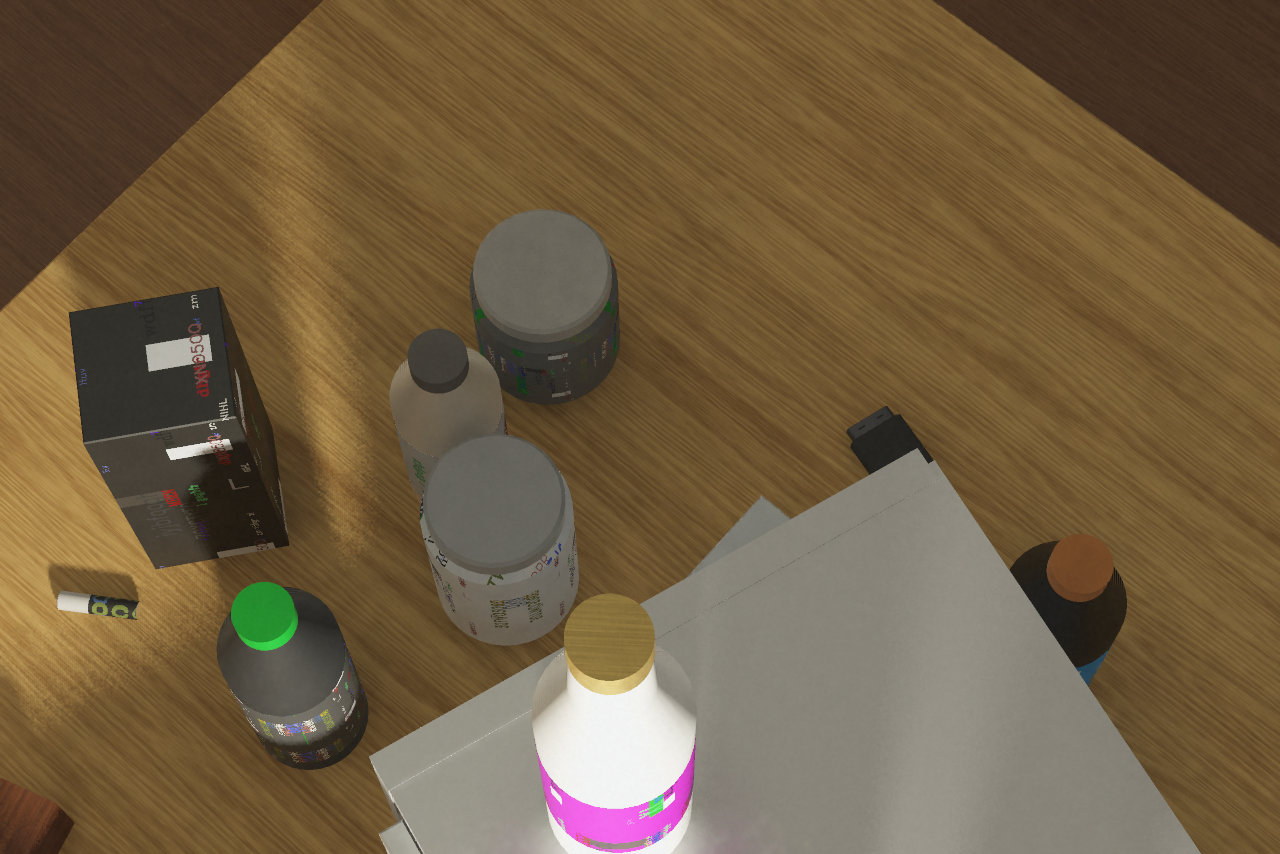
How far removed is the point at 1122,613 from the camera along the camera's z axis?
124.7cm

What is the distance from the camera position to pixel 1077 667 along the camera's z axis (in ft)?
4.135

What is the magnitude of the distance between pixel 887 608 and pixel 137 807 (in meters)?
0.477

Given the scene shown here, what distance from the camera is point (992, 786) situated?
1048 mm

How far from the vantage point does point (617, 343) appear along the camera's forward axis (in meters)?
1.423

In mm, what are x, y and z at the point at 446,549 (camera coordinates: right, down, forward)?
(-96, 61, 1264)

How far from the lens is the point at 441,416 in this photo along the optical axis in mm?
1286

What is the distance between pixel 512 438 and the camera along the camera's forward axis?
1284 mm

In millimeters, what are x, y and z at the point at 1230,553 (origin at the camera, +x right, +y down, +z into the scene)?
(325, 70, 1396)

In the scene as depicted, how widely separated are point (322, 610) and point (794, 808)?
306 mm

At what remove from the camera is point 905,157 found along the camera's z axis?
1.488 m

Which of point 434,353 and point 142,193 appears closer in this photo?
point 434,353

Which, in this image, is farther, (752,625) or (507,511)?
(507,511)

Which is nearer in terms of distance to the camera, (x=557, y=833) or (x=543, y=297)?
(x=557, y=833)

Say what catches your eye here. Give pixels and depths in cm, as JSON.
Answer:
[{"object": "bottle", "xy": [615, 734], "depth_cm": 88.0}, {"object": "jar", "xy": [546, 306], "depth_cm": 134.6}]

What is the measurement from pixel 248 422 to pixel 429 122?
11.36 inches

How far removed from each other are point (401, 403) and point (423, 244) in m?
0.196

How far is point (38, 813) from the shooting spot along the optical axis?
4.267 feet
